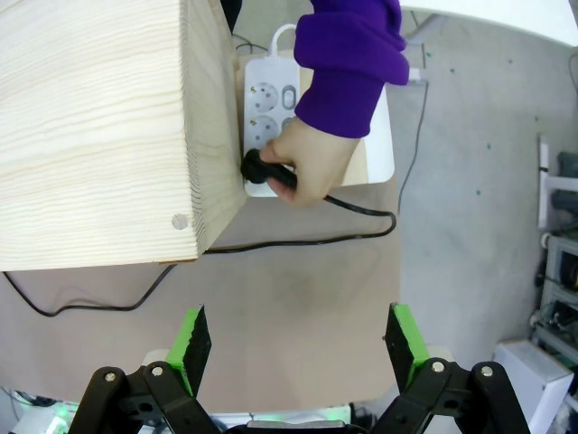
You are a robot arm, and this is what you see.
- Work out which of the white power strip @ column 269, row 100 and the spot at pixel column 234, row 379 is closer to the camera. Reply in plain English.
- The nearer one is the white power strip @ column 269, row 100.
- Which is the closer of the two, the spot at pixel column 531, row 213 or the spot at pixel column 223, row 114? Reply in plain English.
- the spot at pixel column 223, row 114
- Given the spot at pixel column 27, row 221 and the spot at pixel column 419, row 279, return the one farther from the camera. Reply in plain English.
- The more distant is the spot at pixel column 419, row 279.
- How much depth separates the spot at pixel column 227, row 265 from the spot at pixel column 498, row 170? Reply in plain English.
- 918 mm behind.
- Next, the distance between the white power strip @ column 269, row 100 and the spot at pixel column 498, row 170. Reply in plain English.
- Approximately 1518 mm.
